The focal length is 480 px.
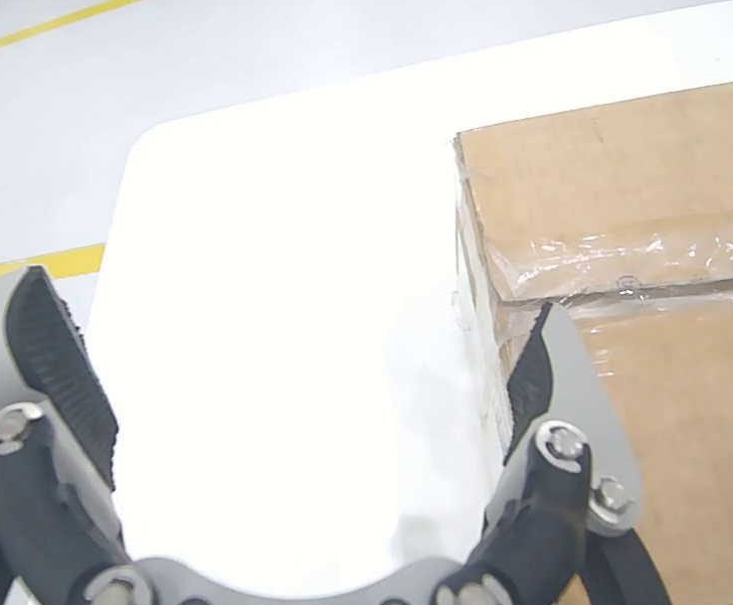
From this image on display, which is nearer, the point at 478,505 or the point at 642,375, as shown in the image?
the point at 642,375

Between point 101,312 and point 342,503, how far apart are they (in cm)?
31.3

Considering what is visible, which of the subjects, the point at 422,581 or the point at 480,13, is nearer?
the point at 422,581

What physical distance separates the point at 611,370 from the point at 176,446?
0.337m

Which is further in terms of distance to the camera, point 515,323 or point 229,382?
point 229,382

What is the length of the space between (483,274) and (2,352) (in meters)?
0.213

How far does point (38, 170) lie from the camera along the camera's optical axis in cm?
148.2

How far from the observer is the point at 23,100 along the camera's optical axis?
168.0cm

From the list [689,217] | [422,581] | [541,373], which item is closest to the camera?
[422,581]

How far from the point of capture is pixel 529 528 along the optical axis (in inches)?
2.95

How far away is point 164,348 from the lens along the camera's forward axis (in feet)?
1.447

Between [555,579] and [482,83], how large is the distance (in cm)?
54.8

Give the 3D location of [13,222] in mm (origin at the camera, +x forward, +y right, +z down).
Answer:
(1384, -1136, -255)

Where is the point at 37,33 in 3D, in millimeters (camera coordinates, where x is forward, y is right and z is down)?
(1894, -1475, -1217)

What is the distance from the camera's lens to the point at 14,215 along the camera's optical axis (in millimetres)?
1397

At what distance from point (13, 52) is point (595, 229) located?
2.568 meters

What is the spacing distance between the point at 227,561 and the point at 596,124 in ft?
1.248

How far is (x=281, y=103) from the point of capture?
572 mm

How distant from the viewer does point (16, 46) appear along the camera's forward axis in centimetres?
188.0

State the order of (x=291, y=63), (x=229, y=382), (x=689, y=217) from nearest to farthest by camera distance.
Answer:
(x=689, y=217) → (x=229, y=382) → (x=291, y=63)

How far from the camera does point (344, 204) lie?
1.593ft

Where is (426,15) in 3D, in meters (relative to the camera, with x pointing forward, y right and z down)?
(1.537, 0.198, -0.926)

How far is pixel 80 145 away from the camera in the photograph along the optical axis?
150.5 centimetres
